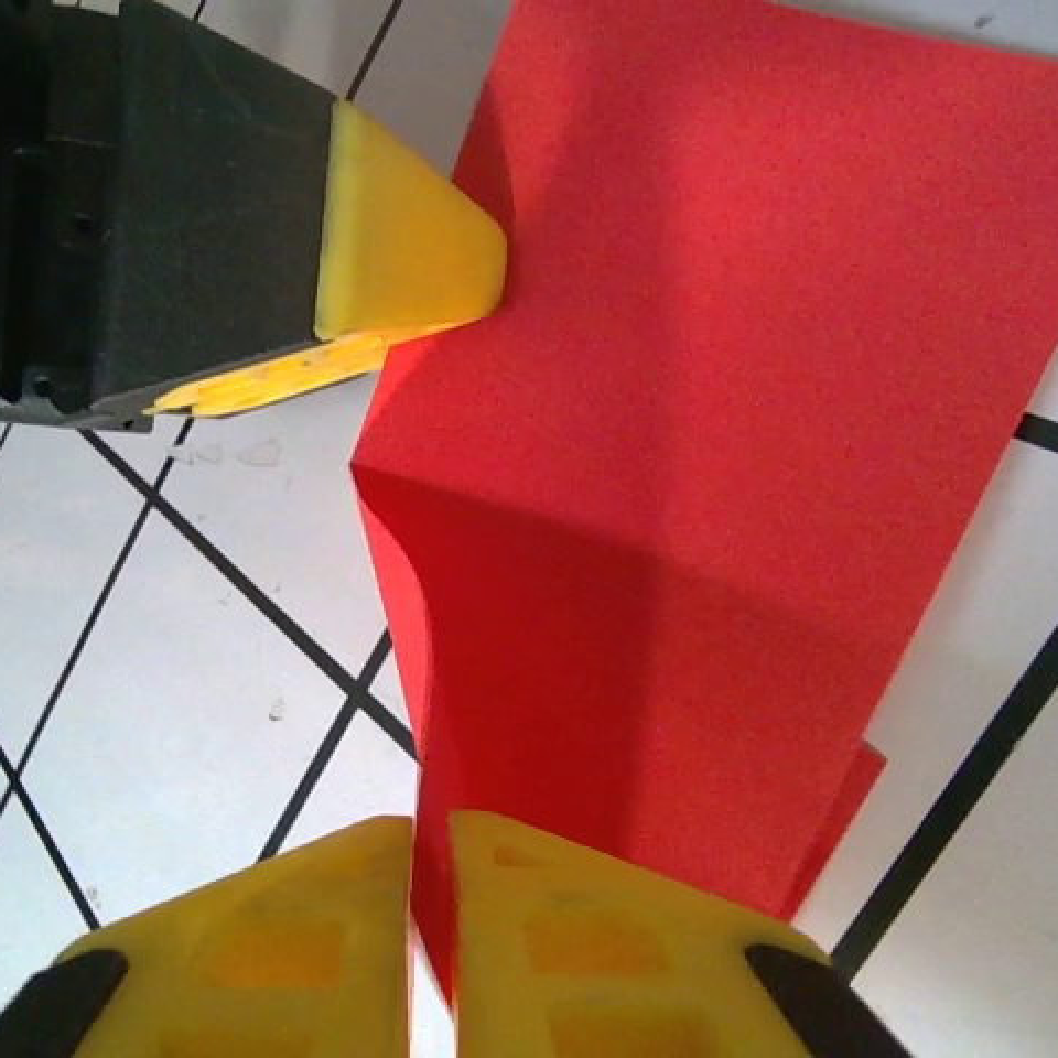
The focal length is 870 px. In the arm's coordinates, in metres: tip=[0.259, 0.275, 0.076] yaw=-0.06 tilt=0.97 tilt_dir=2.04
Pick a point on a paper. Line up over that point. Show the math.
Paper: pixel (721, 439)
Spot straight below the gripper: (657, 848)
Offset right in the picture ≈ 0.021 m
Offset up in the picture ≈ 0.064 m
Picture right, in the arm's axes = (cos(yaw), sin(yaw)) = (cos(-0.06), sin(-0.06)) = (0.998, -0.060)
Picture up, in the arm's axes = (-sin(yaw), cos(yaw)) = (0.060, 0.998)
Move = offset right · picture right + offset up · picture up = 0.021 · (0.998, -0.060) + 0.064 · (0.060, 0.998) = (0.025, 0.063) m
New position = tip + move = (0.259, 0.275) + (0.025, 0.063) = (0.284, 0.338) m
Distance to move = √(0.025² + 0.063²) = 0.068 m
Lined up to begin with (within 0.02 m)? 0.068 ≥ 0.02, so no
